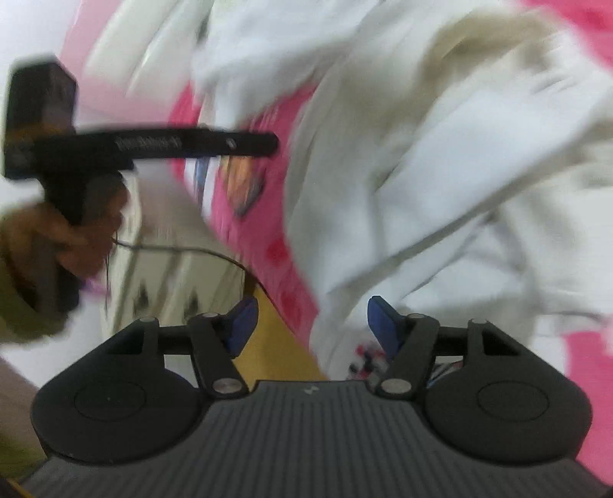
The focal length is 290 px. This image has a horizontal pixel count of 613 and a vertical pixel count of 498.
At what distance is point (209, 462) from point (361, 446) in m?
0.027

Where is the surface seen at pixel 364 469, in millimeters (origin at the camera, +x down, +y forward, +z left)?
(37, 38, -9)

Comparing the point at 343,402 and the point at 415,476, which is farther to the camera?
the point at 343,402

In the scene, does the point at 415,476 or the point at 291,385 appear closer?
the point at 415,476

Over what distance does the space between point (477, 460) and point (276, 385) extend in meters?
0.046

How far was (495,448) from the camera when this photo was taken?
36 mm

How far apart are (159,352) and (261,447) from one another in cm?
4.7

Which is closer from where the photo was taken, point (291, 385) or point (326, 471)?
point (326, 471)

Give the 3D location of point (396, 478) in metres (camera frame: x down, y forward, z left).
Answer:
(0.038, 0.035, -0.014)

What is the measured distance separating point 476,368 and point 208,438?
63 millimetres

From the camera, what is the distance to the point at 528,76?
121mm

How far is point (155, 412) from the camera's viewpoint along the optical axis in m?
0.046

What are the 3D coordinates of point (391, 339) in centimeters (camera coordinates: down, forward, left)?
(3.4, 10.4, -3.0)

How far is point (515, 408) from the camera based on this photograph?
0.044 m

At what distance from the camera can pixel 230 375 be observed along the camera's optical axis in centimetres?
6.3

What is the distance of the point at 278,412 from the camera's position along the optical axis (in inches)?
2.04

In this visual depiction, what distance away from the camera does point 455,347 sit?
8.2 centimetres

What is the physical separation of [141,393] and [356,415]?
47 mm

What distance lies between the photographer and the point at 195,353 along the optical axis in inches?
2.85

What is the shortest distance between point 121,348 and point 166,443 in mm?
47

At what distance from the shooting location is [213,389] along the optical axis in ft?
0.188
